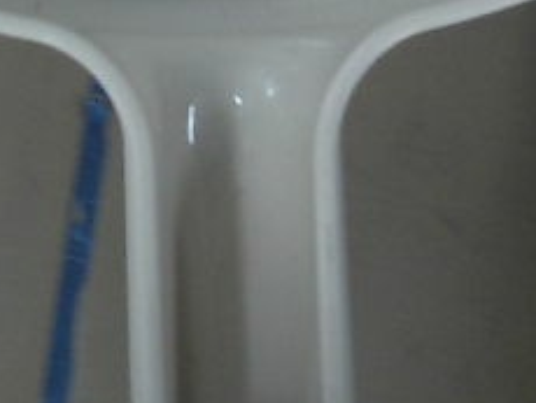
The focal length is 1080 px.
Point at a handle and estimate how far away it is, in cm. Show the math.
Pixel: (238, 327)
Edges: (131, 347), (348, 339)
Size in the image = sqrt((348 - 131)**2 + (347 - 339)**2) = 217 px
True size ~ 2.9 cm
Depth = focal length * true size / size in the image = 1080 * 2.9 / 217 = 14.4 cm
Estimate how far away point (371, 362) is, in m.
0.381
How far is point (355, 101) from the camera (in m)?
0.381
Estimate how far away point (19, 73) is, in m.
0.384
